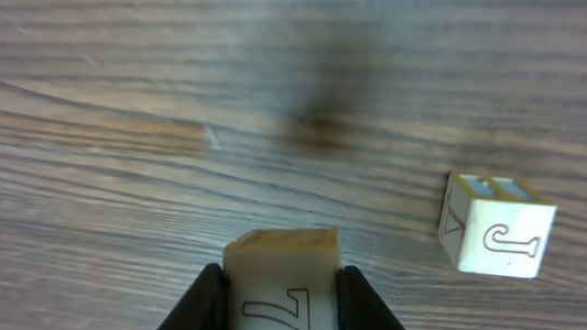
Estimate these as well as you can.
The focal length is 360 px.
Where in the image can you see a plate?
This photo doesn't show any plate.
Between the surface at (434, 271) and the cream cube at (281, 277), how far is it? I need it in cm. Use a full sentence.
Between the cream cube at (281, 277) and the surface at (434, 271), the distance is 11.4 centimeters.
